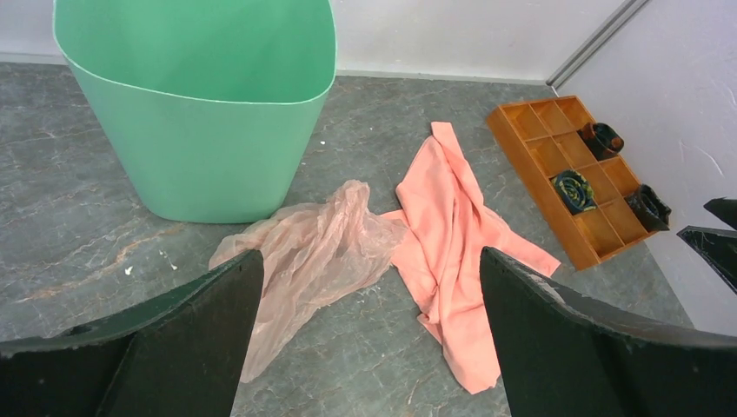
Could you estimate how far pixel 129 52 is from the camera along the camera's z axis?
40.5cm

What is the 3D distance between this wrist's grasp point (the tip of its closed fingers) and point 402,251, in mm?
413

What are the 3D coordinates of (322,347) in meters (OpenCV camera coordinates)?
(-0.065, 0.173, 0.468)

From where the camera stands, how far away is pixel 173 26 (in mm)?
425

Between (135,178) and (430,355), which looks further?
(430,355)

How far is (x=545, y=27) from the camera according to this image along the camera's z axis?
783 mm

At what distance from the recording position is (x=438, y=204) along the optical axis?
23.79 inches

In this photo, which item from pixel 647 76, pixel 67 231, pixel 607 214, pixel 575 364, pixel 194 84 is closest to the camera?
pixel 575 364

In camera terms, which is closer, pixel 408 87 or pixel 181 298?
pixel 181 298

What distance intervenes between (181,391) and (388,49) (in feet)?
2.360

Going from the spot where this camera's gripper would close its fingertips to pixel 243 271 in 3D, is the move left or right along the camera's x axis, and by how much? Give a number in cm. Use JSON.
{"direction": "left", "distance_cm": 4.2}

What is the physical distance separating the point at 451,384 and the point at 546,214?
1.226 feet

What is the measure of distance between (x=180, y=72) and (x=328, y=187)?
249 millimetres

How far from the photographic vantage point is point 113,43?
0.376 meters

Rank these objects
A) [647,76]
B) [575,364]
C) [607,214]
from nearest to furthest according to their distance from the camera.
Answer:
[575,364]
[607,214]
[647,76]

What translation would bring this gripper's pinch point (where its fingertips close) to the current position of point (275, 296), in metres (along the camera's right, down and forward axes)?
(-0.106, 0.076, 0.256)

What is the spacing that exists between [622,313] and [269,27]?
46.6 centimetres

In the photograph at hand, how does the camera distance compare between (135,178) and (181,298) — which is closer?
(181,298)

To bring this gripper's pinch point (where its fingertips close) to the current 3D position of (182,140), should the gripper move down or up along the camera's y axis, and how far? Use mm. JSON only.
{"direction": "up", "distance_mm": 77}

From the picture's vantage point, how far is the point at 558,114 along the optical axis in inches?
31.81

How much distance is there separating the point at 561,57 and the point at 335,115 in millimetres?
607

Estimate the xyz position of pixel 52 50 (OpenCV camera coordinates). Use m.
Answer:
(-0.450, -0.222, 0.521)

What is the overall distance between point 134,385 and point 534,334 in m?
0.092

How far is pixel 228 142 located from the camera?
0.323 m

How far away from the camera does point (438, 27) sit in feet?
2.302

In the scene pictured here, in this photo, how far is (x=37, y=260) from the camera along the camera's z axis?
1.341 feet

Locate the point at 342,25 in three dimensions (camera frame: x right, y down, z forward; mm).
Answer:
(-54, -313, 636)
